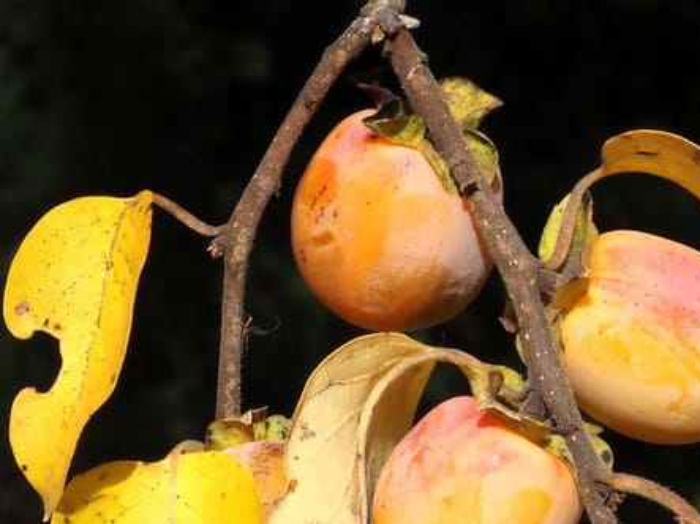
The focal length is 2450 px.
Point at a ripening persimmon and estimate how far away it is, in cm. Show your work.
Position in the image: (384, 232)
Opposite edges: (318, 147), (451, 318)
Size in pixels = √((451 − 318)² + (318 − 147)²) = 217 px
Physical size ≈ 4.2 cm
Depth = focal length × physical size ÷ size in pixels = 2450 × 4.2 ÷ 217 = 47.4 cm
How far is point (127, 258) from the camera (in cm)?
46.4
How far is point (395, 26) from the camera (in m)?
0.482
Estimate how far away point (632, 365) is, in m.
0.451
